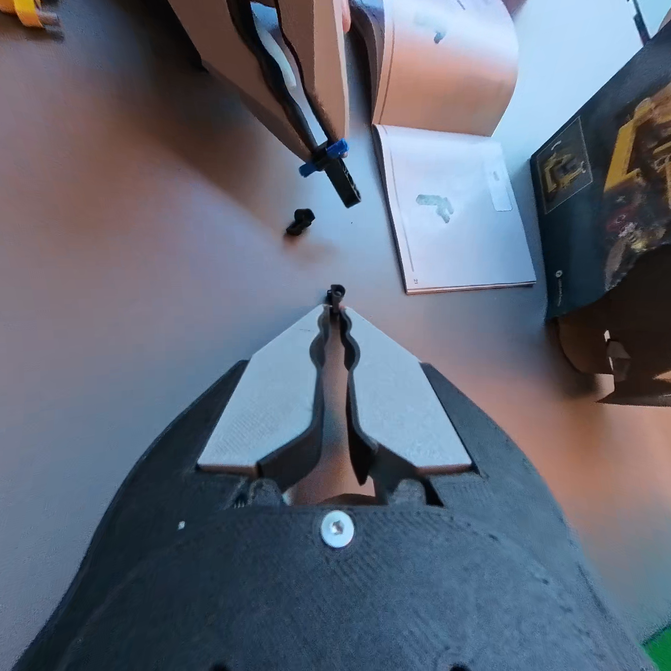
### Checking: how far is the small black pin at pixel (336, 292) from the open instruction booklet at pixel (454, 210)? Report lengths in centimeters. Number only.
10.8

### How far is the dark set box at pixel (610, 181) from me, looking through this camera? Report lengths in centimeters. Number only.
16.6

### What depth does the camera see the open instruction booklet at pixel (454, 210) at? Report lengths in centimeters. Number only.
19.2

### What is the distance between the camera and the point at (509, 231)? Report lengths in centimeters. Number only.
19.9

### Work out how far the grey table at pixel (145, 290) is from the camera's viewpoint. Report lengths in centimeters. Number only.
13.4

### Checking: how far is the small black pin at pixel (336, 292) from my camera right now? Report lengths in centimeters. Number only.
15.3

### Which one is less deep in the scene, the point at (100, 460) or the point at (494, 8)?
point at (100, 460)

